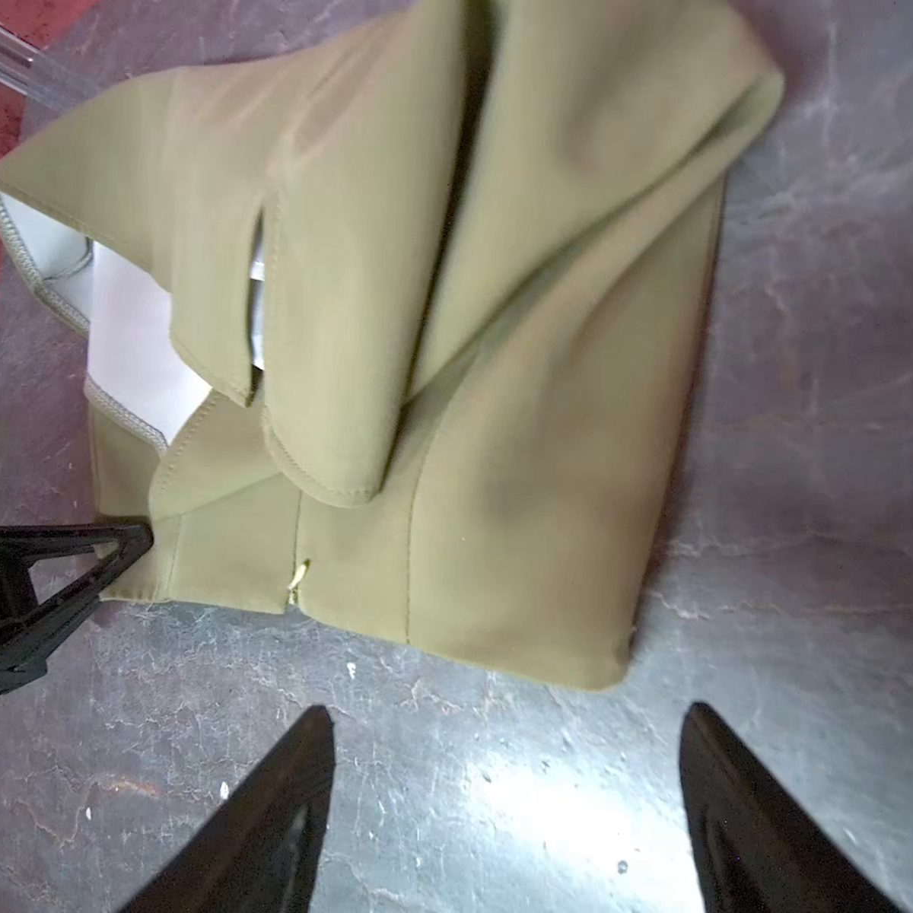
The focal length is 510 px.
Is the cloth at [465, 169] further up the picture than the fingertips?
Yes.
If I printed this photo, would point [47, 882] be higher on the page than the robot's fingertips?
No.
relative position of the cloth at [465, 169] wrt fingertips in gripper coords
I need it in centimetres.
Looks like 1.1 centimetres to the left, 8.9 centimetres up and 9.8 centimetres forward.
